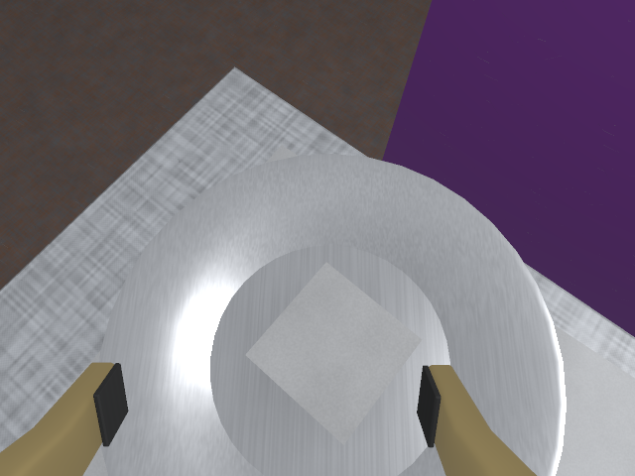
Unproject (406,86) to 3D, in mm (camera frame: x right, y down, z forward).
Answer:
(126, -215, 598)

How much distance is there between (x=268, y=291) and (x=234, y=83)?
0.374ft

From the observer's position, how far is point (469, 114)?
22.07 inches

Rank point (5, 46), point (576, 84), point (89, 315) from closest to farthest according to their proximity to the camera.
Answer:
point (89, 315) → point (576, 84) → point (5, 46)

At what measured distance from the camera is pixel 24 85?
1.205 meters

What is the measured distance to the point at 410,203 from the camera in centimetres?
18.4

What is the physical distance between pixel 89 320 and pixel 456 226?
0.533ft

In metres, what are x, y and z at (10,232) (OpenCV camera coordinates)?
(-0.774, -0.014, 1.060)

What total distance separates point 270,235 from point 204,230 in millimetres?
28

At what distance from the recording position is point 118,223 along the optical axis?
196mm

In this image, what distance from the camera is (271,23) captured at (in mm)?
1288

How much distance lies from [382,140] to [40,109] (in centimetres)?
96.0

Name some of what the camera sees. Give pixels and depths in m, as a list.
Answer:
- cube (333,351): 0.135 m
- plate (260,269): 0.185 m

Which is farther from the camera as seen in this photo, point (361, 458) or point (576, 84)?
point (576, 84)

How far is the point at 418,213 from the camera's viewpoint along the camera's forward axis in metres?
0.183

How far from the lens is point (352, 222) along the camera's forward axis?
187mm

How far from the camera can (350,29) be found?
50.54 inches

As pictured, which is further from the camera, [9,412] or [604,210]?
[604,210]
